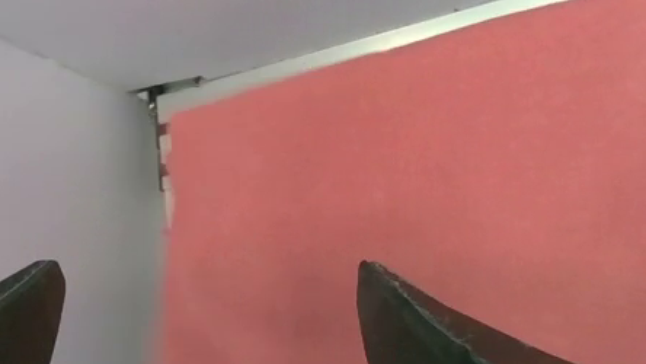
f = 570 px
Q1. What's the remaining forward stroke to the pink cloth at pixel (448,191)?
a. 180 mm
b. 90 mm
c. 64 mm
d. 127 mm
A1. b

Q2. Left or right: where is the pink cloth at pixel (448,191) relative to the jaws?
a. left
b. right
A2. b

